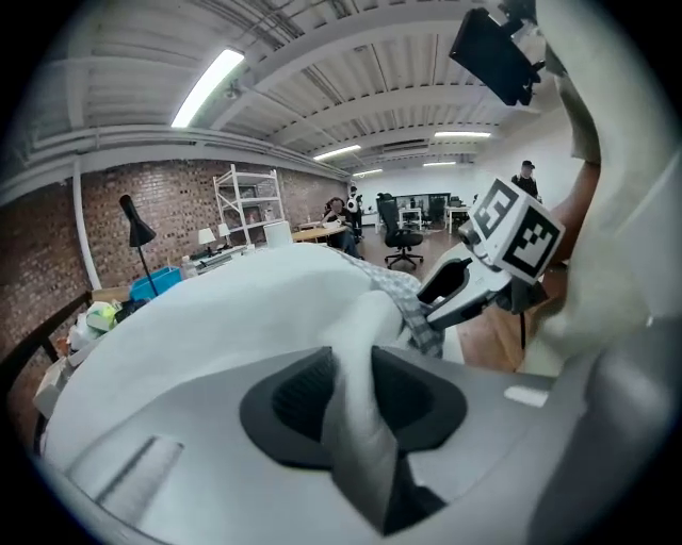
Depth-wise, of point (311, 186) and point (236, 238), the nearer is point (236, 238).
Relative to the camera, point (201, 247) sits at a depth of 2.08 m.
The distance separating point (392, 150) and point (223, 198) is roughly 4.67 m.
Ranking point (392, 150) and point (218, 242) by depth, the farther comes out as point (392, 150).
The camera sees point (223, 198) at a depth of 2.17 m.
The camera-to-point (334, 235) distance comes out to 2.70 m.
